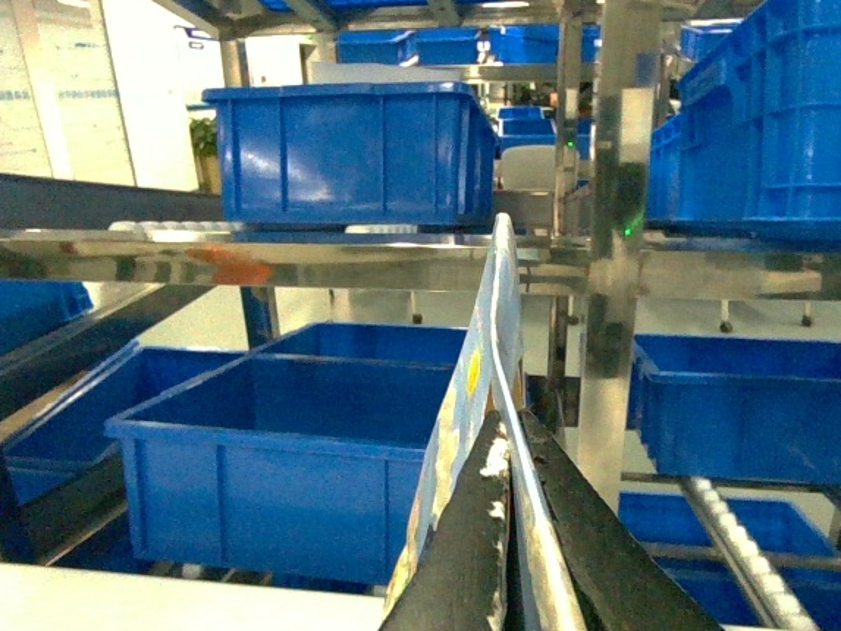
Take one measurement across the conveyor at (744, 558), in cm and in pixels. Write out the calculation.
True size: about 4.4 cm
Edges: (730, 569), (759, 548)
Size in pixels = sqrt((759 - 730)^2 + (569 - 548)^2) = 36 px
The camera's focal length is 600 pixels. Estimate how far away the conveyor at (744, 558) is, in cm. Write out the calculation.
Distance = focal length * true size / size in pixels = 600 * 4.4 / 36 = 73.3 cm
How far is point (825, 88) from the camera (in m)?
0.40
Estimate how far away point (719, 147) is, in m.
0.54
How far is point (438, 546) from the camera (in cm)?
6.8
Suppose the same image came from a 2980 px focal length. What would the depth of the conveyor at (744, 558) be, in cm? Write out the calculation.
Distance = focal length * true size / size in pixels = 2980 * 4.4 / 36 = 364.2 cm
